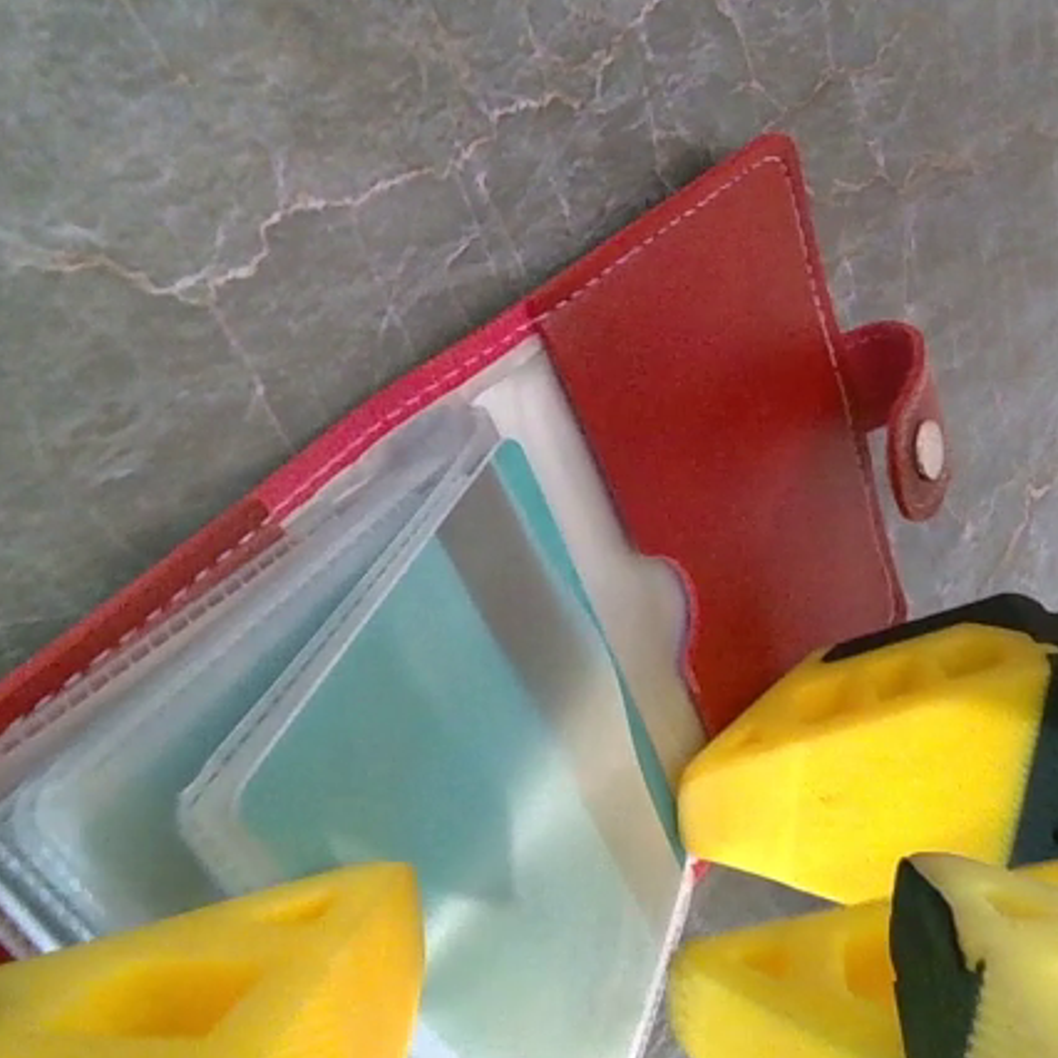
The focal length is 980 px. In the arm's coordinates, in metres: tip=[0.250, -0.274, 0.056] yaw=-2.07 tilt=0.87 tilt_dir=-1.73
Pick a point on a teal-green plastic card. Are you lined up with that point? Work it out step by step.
Teal-green plastic card: at (411, 743)
Spot straight below the gripper: (443, 808)
Error right in the picture ~ -0.004 m
Error up in the picture ~ 0.009 m
Picture right, in the arm's axes = (cos(yaw), sin(yaw)) = (cos(-2.07), sin(-2.07)) = (-0.479, -0.878)
Picture up, in the arm's axes = (-sin(yaw), cos(yaw)) = (0.878, -0.479)
Move = error right * picture right + error up * picture up = -0.004 * (-0.479, -0.878) + 0.009 * (0.878, -0.479) = (0.010, -0.001) m
Goal = tip + move = (0.250, -0.274) + (0.010, -0.001) = (0.260, -0.275) m
Length of the move = sqrt(0.010**2 + (-0.001)**2) = 0.010 m
Lined up (within 0.02 m)? 0.010 < 0.02, so yes
